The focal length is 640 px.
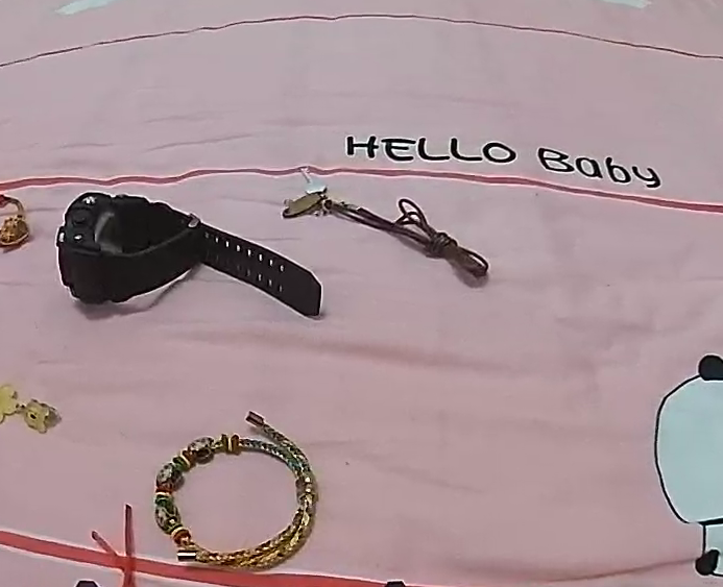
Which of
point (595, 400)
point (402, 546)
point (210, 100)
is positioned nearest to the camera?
point (402, 546)

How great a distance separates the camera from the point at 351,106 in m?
0.428

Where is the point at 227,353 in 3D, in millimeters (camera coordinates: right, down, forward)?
(-58, 26, 274)

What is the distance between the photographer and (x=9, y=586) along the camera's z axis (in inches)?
7.68

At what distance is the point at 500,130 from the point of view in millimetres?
406

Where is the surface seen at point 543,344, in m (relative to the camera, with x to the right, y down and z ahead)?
(0.082, 0.020, 0.281)

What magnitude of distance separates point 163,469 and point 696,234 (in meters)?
0.319

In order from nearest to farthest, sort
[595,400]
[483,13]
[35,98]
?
[595,400]
[35,98]
[483,13]

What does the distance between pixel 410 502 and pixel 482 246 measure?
0.151m

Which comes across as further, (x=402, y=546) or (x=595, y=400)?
(x=595, y=400)

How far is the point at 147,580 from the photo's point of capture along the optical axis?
198mm

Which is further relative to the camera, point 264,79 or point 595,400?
point 264,79

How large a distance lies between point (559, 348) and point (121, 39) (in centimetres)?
49.6

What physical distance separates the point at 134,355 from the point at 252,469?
8.6 cm

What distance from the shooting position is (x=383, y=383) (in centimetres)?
26.3

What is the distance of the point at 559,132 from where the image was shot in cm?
41.0

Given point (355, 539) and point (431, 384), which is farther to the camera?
point (431, 384)

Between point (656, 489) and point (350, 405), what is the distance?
5.14 inches

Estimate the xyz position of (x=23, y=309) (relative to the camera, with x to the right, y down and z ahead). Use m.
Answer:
(-0.175, 0.002, 0.304)

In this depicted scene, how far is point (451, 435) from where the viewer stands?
244 mm

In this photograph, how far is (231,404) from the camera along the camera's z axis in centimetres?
25.4

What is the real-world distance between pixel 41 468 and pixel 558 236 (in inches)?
10.99

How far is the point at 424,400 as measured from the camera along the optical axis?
0.841ft
